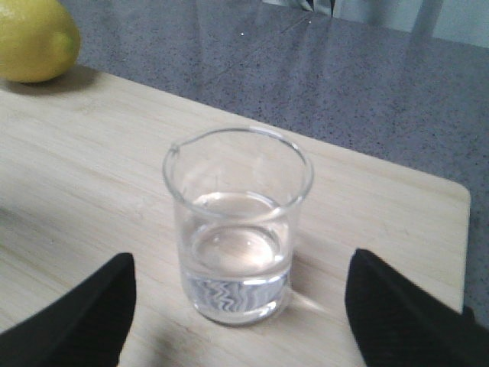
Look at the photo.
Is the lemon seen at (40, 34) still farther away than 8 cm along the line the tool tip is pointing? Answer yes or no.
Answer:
Yes.
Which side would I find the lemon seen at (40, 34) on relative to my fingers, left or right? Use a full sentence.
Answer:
To center on the lemon seen at (40, 34), the arm must translate left.
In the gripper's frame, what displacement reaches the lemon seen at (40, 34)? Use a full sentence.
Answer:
The gripper should go 13.3 cm to the left, 7.0 cm up and 16.6 cm forward.
